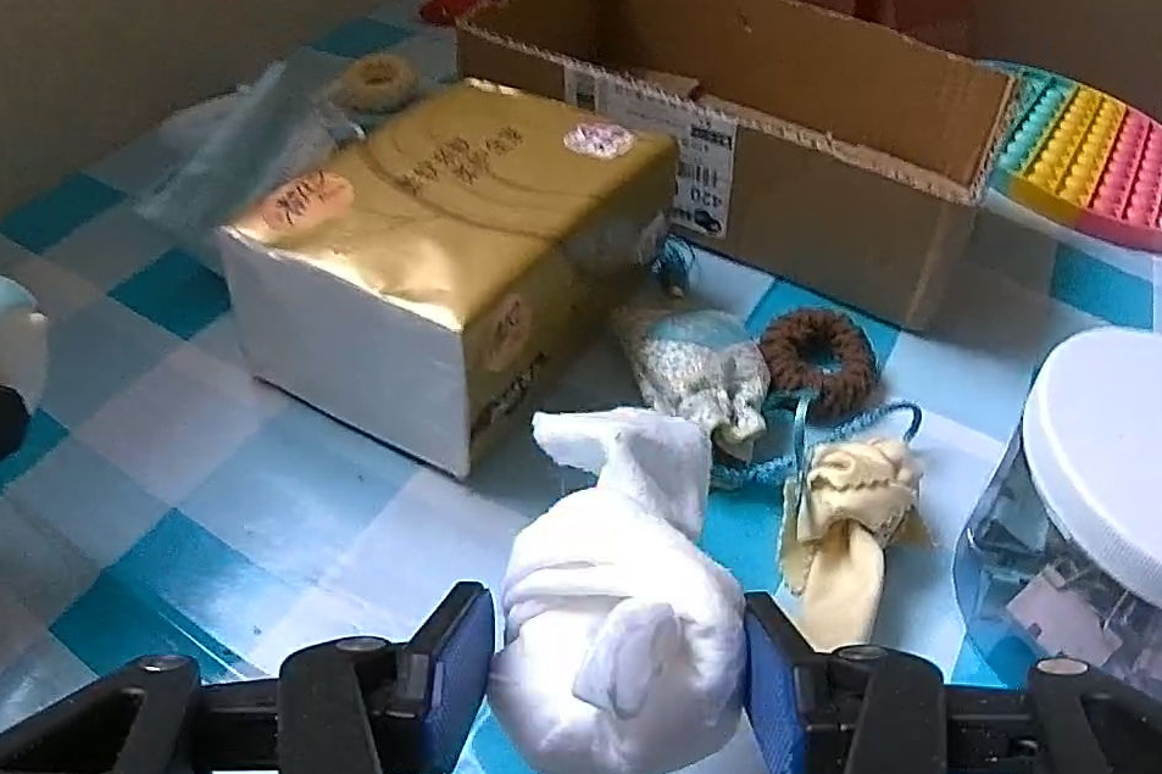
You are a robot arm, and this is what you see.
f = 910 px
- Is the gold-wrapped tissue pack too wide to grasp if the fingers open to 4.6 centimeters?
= yes
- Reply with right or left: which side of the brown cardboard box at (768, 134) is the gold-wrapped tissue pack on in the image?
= left
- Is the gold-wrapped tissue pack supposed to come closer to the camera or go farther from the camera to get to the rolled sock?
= closer
